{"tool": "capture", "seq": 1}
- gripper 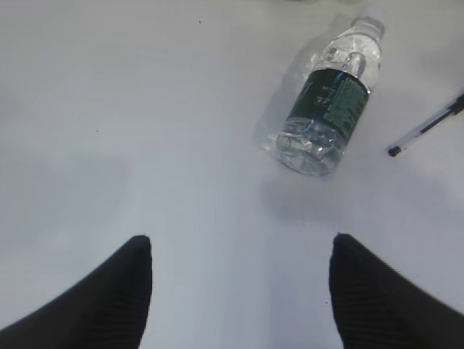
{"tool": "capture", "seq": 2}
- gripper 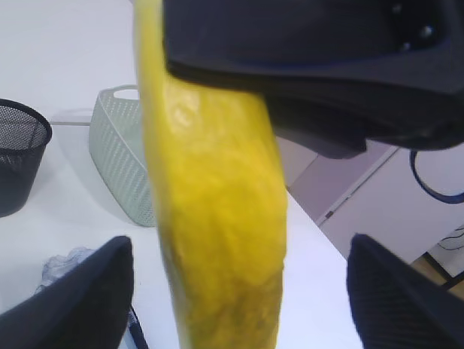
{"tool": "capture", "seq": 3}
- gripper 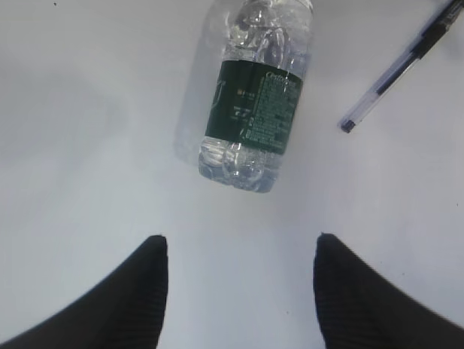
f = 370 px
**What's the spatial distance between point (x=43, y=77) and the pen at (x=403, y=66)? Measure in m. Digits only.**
0.283

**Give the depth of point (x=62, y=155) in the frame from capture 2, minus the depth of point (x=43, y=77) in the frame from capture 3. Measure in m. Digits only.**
0.238

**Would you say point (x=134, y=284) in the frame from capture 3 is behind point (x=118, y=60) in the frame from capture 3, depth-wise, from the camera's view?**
No

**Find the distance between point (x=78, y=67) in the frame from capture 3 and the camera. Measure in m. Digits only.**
0.284

